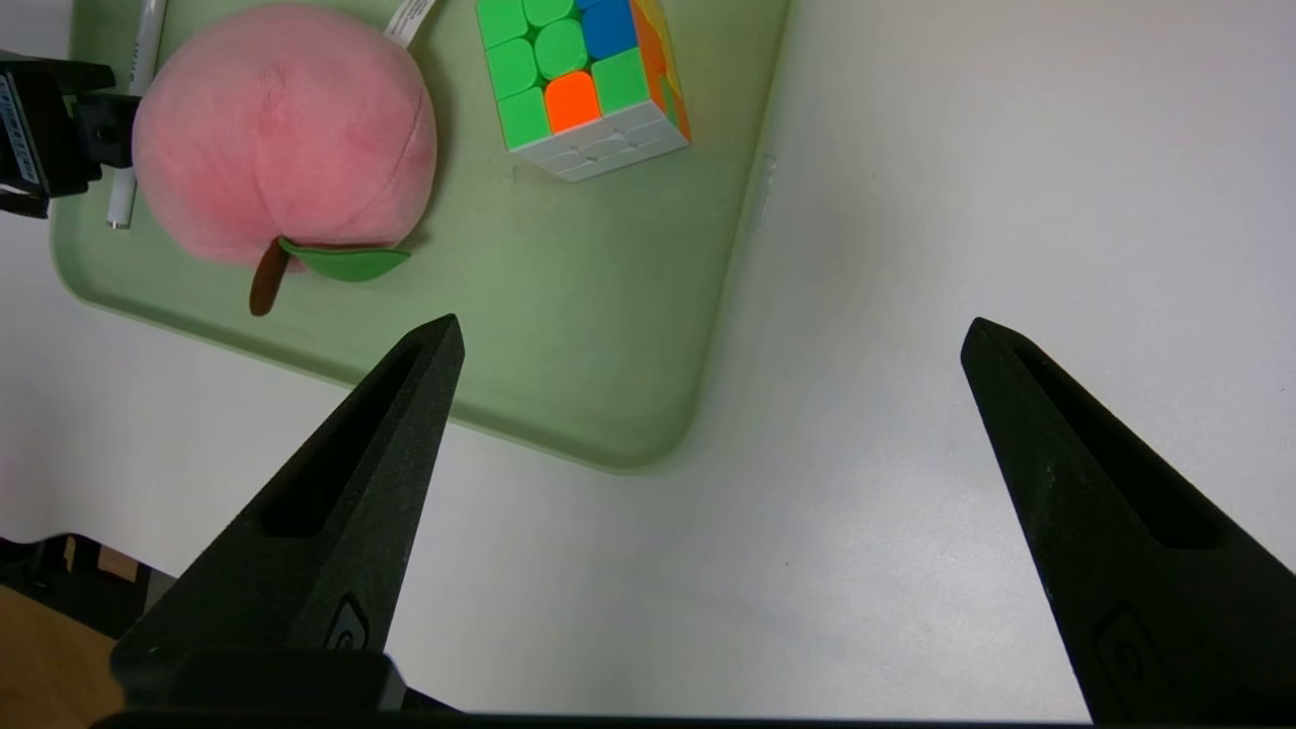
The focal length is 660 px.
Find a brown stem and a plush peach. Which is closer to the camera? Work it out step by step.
Brown stem: pixel (271, 266), depth ≈ 26.5 cm
Plush peach: pixel (286, 125), depth ≈ 22.8 cm
Comparison: 22.8 < 26.5
Closer to the camera: plush peach
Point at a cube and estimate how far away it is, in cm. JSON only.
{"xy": [578, 52], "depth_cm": 21.8}
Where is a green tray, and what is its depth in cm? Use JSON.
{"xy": [578, 269], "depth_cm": 28.4}
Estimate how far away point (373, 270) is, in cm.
28.2
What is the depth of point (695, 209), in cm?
26.8
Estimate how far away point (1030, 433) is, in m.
0.092
